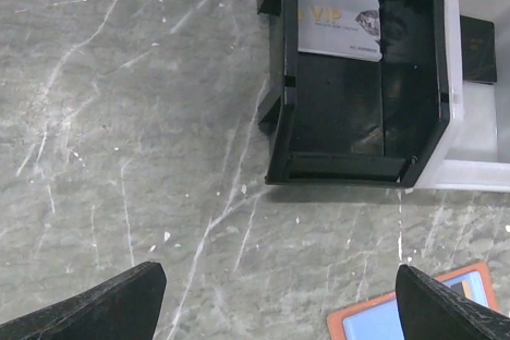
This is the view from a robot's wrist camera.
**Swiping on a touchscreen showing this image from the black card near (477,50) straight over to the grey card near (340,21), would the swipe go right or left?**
Left

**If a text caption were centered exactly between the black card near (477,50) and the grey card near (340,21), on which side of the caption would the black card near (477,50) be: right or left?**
Right

